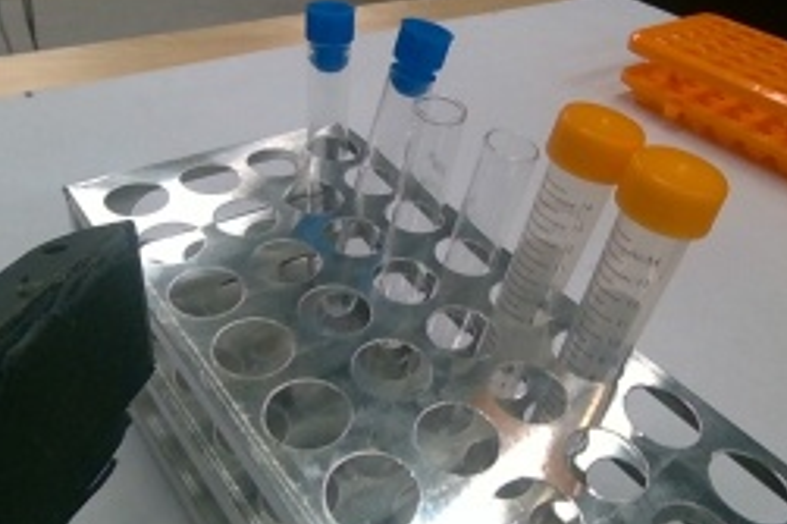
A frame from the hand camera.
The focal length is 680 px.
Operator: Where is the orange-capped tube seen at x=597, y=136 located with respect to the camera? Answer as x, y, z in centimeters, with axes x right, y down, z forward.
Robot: (4.2, -2.1, 15.1)
